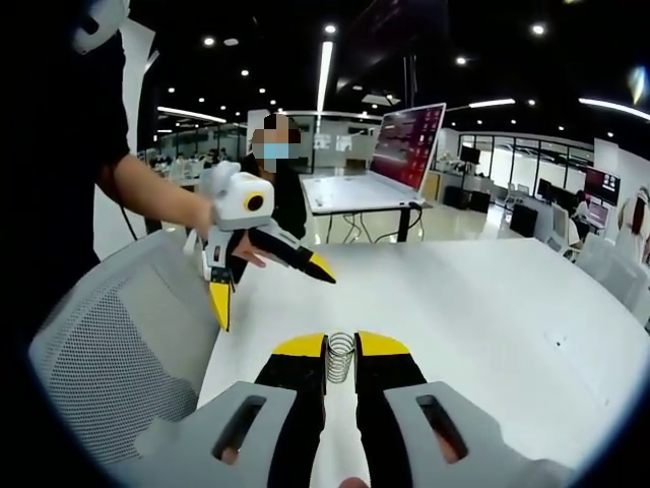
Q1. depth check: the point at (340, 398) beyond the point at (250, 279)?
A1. No

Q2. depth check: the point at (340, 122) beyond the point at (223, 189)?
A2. Yes

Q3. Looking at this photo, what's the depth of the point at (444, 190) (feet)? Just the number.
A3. 15.3

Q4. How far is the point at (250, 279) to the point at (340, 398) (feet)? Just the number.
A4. 1.0

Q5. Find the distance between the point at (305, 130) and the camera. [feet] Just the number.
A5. 16.9

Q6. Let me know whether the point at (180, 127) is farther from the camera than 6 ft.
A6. Yes

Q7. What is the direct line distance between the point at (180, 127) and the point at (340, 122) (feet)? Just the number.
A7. 15.2

